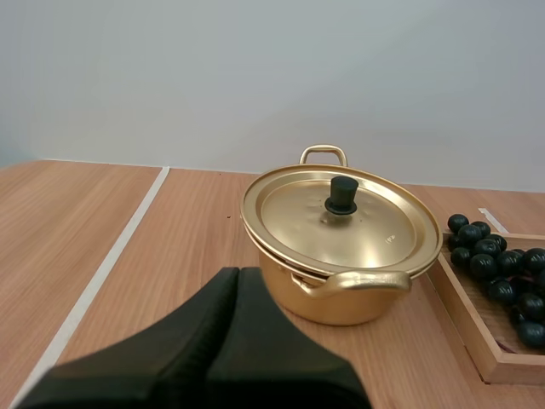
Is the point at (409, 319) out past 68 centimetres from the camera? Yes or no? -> no
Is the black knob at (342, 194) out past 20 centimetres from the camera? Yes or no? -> yes
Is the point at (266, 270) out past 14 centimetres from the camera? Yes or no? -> yes
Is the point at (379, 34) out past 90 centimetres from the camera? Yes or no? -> no
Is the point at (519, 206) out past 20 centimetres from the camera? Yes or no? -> yes
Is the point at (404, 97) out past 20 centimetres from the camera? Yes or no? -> yes
